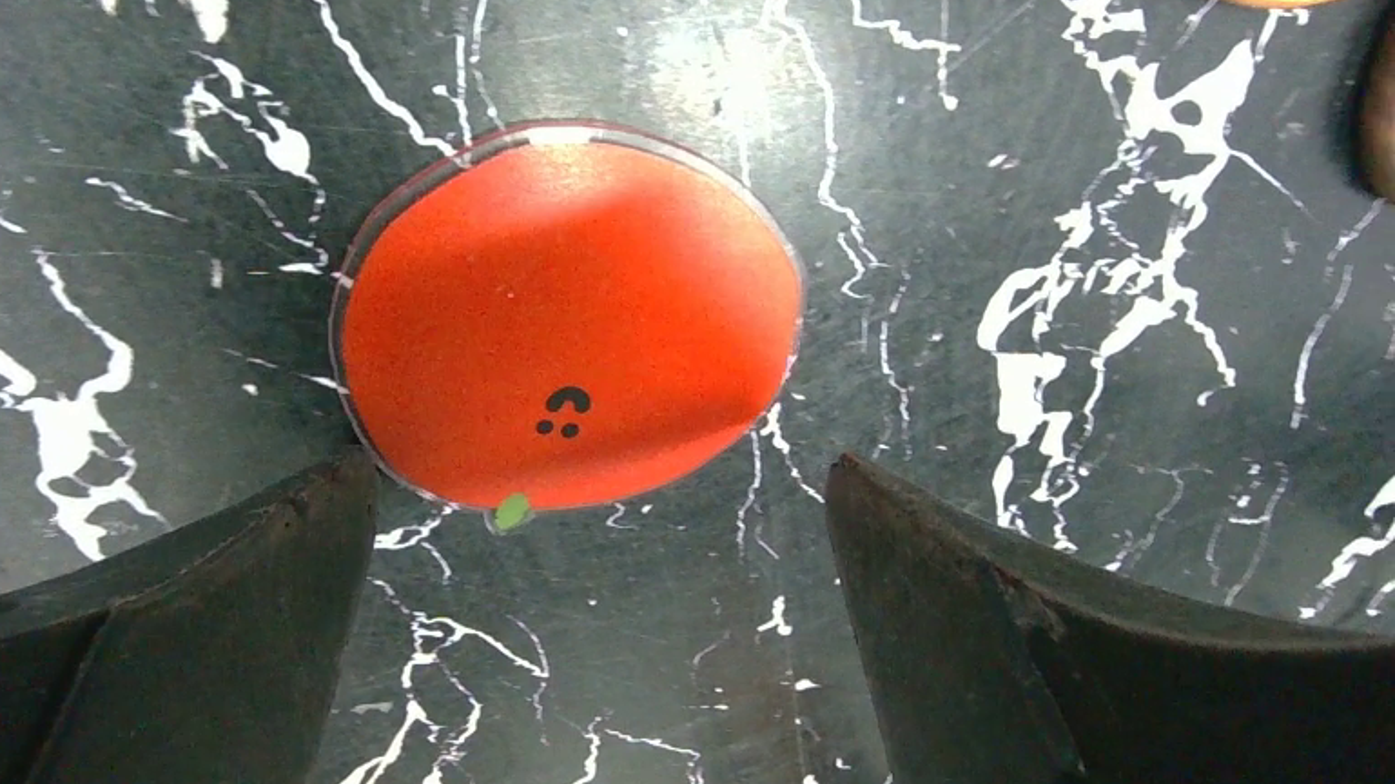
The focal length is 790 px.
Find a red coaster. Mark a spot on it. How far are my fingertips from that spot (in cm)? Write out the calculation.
Where the fingertips would meet: pixel (599, 458), depth ≈ 14.9 cm
Red coaster: pixel (570, 318), depth ≈ 14.0 cm
Forward = object depth − fingertip depth = 14.0 − 14.9 = -0.9 cm
Right of the fingertips ≈ -0.5 cm
Down from the fingertips ≈ -2.6 cm
Straight-line distance = √(forward² + right² + down²) = √((-0.9)² + (-0.5)² + (-2.6)²) = 2.8 cm
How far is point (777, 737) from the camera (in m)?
0.24
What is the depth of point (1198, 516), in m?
0.23
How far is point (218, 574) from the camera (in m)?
0.09
